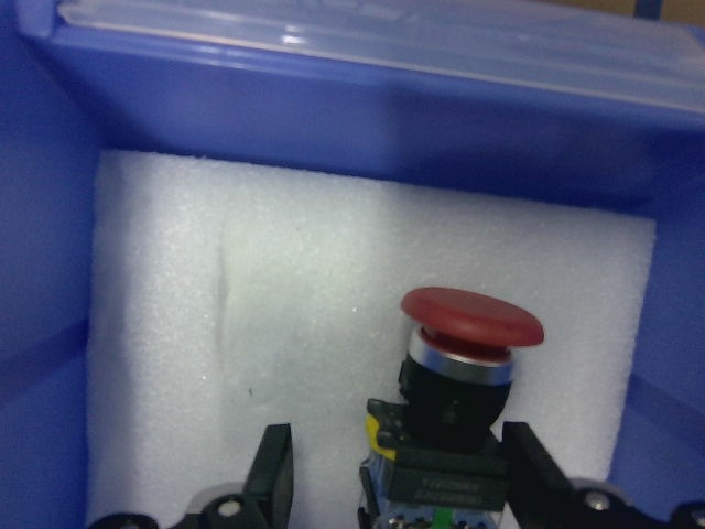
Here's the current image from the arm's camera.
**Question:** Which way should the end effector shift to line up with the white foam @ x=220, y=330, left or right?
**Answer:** left

